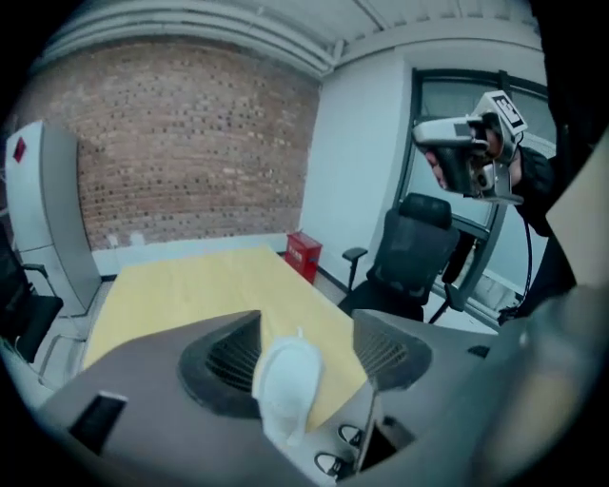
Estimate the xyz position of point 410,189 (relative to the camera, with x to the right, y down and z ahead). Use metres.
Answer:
(1.030, -0.512, 1.192)

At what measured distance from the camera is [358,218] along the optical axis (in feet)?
4.376

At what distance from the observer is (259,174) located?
1473 mm

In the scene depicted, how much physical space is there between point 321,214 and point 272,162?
84.2 cm

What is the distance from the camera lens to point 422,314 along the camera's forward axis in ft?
2.282

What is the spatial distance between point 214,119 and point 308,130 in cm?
111.0

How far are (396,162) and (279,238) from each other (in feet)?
5.348

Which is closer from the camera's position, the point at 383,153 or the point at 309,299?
the point at 309,299

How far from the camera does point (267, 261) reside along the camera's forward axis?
52.5 cm

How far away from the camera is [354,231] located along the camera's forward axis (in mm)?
1387

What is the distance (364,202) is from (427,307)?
114.4 centimetres

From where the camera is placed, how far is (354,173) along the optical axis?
4.251 feet

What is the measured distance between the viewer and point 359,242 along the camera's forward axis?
1.358 metres

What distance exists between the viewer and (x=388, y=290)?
2.940 ft

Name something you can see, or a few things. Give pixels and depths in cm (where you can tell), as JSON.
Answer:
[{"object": "table", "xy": [189, 285], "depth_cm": 33.1}, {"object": "dish", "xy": [284, 380]}]

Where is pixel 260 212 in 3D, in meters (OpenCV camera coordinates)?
(-0.552, -0.348, 1.662)

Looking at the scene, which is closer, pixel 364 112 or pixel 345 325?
pixel 345 325

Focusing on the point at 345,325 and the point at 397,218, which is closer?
the point at 345,325
